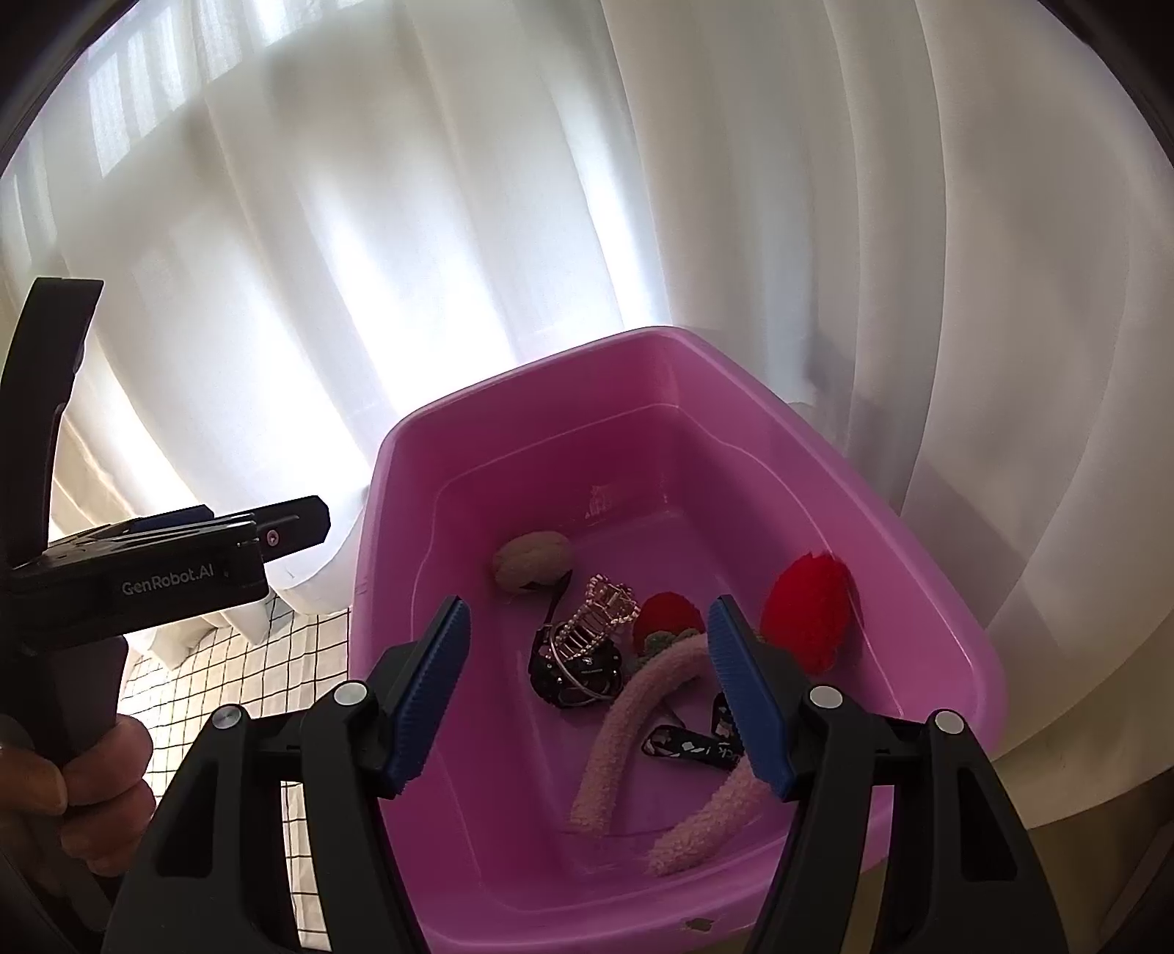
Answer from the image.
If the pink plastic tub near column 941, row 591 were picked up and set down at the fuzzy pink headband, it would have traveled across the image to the left.
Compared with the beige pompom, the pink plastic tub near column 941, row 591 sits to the right in the photo.
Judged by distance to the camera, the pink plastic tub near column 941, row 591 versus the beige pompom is closer.
